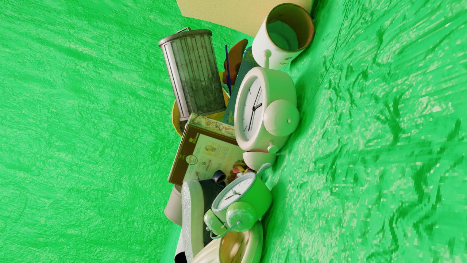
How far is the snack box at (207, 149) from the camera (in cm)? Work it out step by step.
Edges: (172, 165), (246, 165)
Physical size ≈ 13.8 cm
Apparent size = 246 − 172 = 74 px
Focal length ≈ 330 px
Distance = focal length × physical size ÷ apparent size = 330 × 13.8 ÷ 74 = 61.5 cm
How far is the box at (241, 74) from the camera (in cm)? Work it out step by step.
Edges: (251, 46), (226, 123)
Physical size ≈ 18.8 cm
Apparent size = √((251 − 226)² + (123 − 46)²) = 81 px
Distance = focal length × physical size ÷ apparent size = 330 × 18.8 ÷ 81 = 76.6 cm
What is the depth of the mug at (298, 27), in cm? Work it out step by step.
Edges: (295, 4), (261, 66)
Physical size ≈ 12.3 cm
Apparent size = √((295 − 261)² + (66 − 4)²) = 71 px
Distance = focal length × physical size ÷ apparent size = 330 × 12.3 ÷ 71 = 57.2 cm
